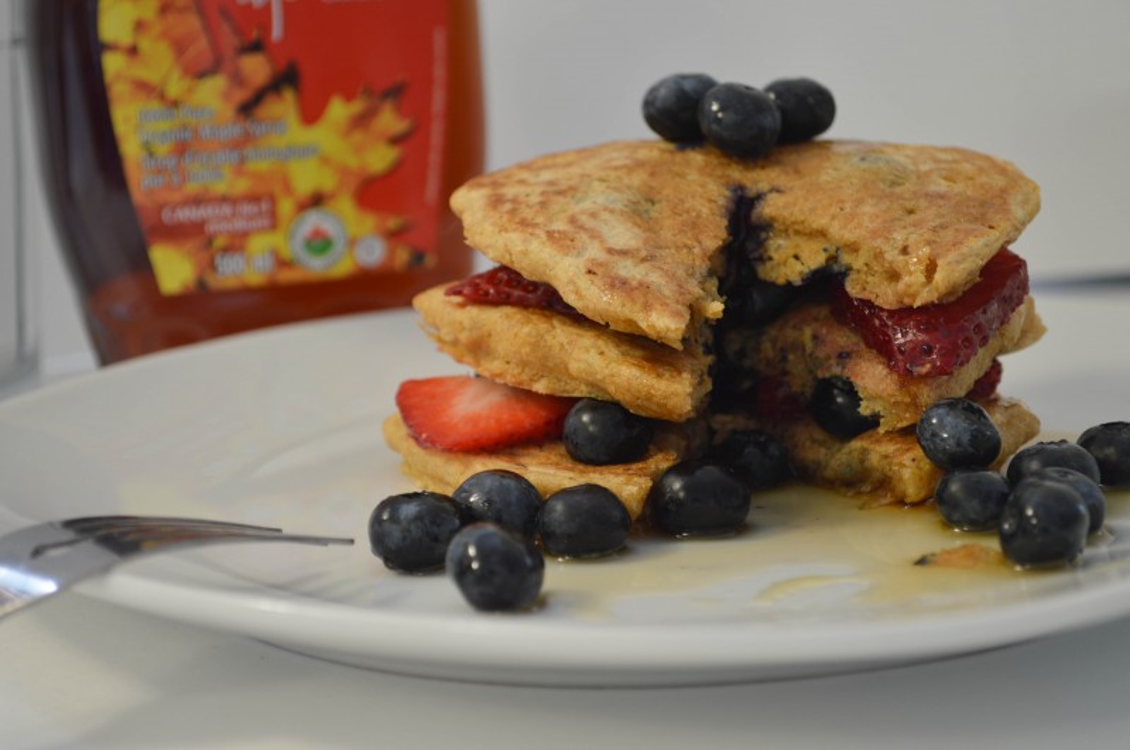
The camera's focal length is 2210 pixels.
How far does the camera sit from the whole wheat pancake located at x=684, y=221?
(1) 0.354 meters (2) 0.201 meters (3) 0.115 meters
1

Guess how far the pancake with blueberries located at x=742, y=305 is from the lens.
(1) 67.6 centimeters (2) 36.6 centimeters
2

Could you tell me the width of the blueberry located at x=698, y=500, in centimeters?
1.5 centimeters

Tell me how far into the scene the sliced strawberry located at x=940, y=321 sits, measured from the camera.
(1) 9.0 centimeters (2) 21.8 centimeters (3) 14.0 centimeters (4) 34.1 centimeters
4

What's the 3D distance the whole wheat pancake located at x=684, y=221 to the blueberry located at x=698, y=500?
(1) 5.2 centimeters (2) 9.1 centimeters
1

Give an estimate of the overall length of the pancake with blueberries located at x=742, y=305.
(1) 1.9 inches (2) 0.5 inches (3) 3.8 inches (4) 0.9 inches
3

